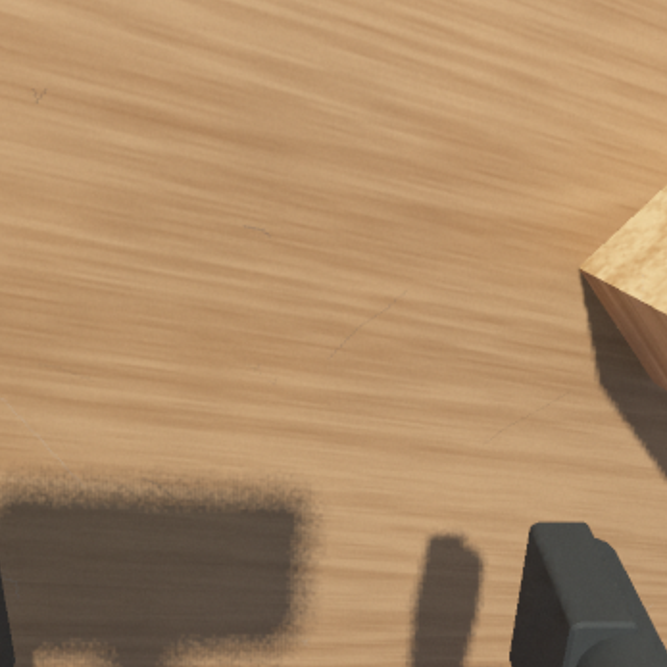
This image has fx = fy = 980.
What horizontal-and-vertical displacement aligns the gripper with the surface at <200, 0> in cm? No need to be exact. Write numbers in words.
Left by one centimetre, then up by eight centimetres
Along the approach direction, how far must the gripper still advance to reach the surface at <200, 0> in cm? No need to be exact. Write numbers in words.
Four centimetres
